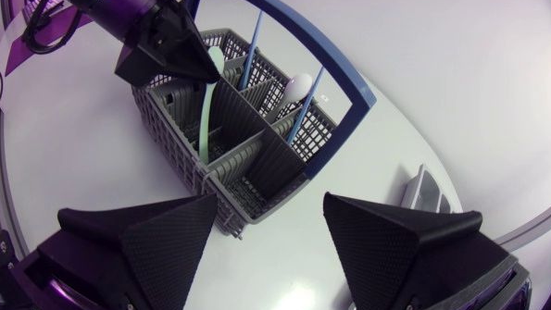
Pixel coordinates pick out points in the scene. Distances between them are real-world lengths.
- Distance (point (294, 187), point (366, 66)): 58.8cm
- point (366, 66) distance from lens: 59.6cm
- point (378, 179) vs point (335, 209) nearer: point (335, 209)
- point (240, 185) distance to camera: 26.7cm
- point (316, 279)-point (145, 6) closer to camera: point (145, 6)
